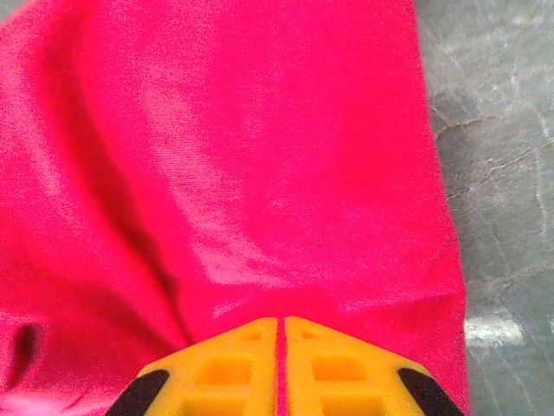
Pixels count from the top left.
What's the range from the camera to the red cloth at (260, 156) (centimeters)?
I'd say 11.9 cm.

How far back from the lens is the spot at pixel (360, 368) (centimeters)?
The camera is 6.9 cm from the spot at pixel (360, 368).

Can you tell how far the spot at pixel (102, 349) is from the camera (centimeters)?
That's 14.1 cm.

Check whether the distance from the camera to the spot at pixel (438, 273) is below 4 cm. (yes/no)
no

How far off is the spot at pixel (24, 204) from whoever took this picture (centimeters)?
It's about 14.2 cm away.

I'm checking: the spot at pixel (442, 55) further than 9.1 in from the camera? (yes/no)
no

